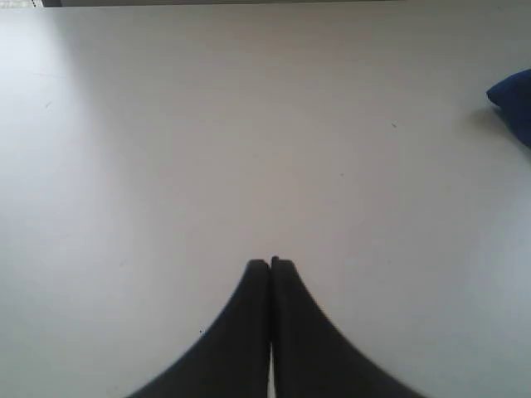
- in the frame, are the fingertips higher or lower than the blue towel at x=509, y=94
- lower
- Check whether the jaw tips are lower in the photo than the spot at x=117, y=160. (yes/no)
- yes
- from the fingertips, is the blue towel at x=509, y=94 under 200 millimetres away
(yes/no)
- no
